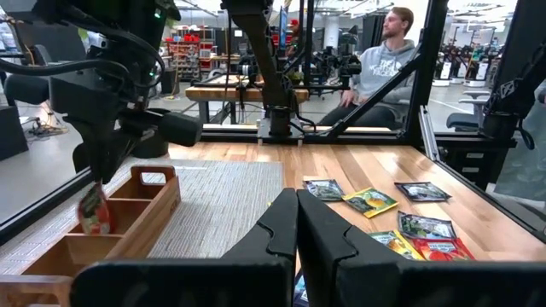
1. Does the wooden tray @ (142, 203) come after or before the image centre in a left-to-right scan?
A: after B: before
B: before
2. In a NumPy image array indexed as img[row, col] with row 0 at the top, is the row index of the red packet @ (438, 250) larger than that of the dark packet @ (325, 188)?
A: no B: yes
B: yes
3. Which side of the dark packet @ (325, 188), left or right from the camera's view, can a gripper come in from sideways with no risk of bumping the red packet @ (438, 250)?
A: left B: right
A: left
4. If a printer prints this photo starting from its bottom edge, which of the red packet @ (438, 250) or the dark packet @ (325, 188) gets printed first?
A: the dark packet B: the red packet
B: the red packet
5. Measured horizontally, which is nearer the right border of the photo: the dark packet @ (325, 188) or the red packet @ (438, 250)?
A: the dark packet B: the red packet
B: the red packet
